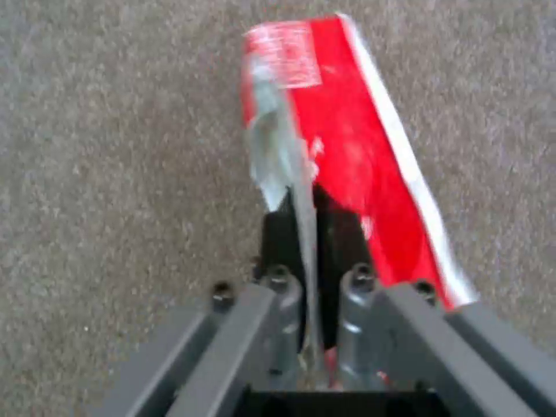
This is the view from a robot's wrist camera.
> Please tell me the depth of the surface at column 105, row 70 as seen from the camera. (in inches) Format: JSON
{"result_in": 5.7}
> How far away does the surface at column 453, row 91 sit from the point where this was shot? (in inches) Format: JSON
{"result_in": 7.3}
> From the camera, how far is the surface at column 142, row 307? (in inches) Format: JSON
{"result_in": 5.2}
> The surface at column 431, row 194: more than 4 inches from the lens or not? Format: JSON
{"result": true}
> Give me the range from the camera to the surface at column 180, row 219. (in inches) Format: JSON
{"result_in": 5.6}
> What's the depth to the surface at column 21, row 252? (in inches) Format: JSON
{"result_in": 5.0}
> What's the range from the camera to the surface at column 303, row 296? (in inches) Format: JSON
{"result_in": 3.7}
